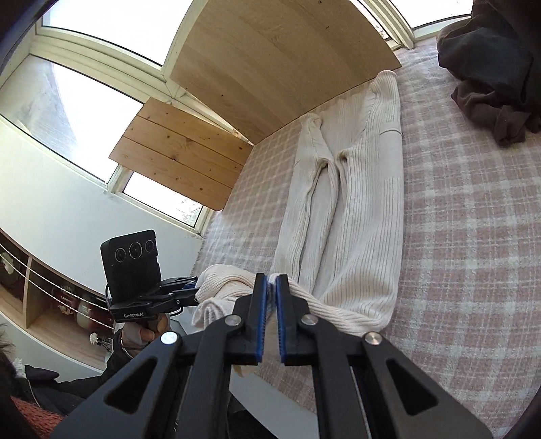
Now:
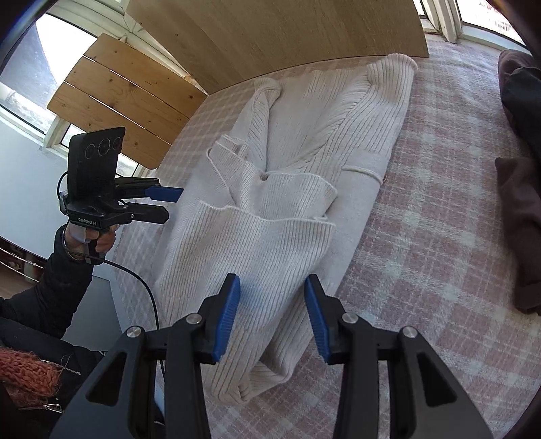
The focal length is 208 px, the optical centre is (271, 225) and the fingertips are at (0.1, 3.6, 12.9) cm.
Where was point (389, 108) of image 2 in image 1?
[390, 101]
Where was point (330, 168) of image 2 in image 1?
[373, 137]
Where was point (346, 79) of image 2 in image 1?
[360, 98]
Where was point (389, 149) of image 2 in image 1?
[397, 118]
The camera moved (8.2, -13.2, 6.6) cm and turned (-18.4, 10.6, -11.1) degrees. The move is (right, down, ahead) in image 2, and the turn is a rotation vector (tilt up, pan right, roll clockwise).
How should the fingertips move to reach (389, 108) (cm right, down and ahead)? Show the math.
Same point in image 1: (390, 101)
Lens distortion: too large to triangulate
Depth by eye ~ 15.3 cm
Right of the camera ~ 11.5 cm
Down from the camera ~ -11.3 cm
Offset = (right, down, depth) - fingertips = (11.5, -11.3, 15.3) - (0.1, 3.6, 12.9) = (11.4, -14.9, 2.4) cm
Is that point where the fingertips would close? no
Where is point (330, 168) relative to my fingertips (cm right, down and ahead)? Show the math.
Same point in image 1: (373, 137)
Lens distortion: too large to triangulate
Depth by eye ~ 16.4 cm
Right of the camera ~ 4.9 cm
Down from the camera ~ -4.7 cm
Offset = (right, down, depth) - fingertips = (4.9, -4.7, 16.4) - (0.1, 3.6, 12.9) = (4.8, -8.3, 3.5) cm
Is that point where the fingertips would close? no
